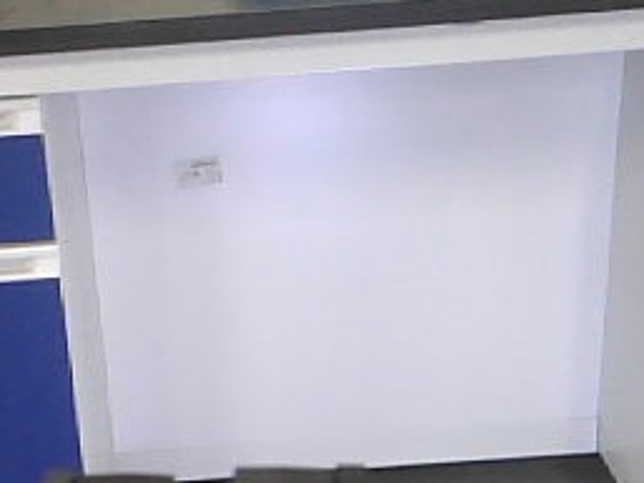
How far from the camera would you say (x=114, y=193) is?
1.504 metres

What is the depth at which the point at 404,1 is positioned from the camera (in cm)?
107.5

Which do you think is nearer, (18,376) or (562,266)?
(18,376)

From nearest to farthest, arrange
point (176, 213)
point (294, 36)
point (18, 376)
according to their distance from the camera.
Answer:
point (294, 36)
point (18, 376)
point (176, 213)

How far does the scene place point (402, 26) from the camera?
3.563 ft

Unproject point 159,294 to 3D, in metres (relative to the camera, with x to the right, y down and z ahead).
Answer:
(-0.210, 0.069, 1.564)

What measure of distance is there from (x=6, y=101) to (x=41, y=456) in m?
0.378

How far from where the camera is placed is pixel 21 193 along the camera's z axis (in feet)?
3.686

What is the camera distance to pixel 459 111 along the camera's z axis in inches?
59.58

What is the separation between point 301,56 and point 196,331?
1.949 feet

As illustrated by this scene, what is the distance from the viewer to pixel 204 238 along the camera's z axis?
1542 mm

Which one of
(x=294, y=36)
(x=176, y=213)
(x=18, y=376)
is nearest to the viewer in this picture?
(x=294, y=36)

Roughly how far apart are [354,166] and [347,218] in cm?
7.0

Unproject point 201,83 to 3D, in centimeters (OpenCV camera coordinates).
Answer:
(-14.5, -18.8, 146.4)

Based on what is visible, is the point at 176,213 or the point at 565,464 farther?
the point at 565,464

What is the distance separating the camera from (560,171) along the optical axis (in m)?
1.559

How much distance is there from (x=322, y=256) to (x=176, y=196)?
202 millimetres

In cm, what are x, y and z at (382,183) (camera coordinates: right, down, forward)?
(7.2, -7.0, 153.9)

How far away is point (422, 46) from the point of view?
1.100 meters

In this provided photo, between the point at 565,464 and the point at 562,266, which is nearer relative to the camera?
the point at 562,266

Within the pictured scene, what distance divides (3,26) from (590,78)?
0.753m

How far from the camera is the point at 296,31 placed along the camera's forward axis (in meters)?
1.077

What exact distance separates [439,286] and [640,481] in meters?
0.340
